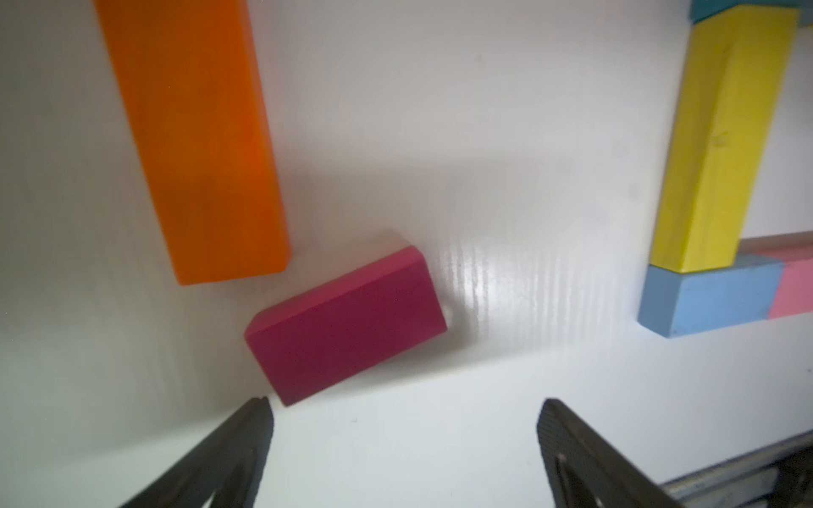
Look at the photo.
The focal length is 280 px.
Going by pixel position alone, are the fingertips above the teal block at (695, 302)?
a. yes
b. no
b
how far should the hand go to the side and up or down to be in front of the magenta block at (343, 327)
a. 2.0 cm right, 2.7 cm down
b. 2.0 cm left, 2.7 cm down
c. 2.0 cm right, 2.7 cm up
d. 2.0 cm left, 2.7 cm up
d
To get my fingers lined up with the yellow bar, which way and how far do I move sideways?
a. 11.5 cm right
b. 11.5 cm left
a
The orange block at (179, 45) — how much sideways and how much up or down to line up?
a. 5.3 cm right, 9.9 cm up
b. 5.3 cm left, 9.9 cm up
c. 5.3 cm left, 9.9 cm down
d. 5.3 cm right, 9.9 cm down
b
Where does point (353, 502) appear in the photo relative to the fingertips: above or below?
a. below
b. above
a
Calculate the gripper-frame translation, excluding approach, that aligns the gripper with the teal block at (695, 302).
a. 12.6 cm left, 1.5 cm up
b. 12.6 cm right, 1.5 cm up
b
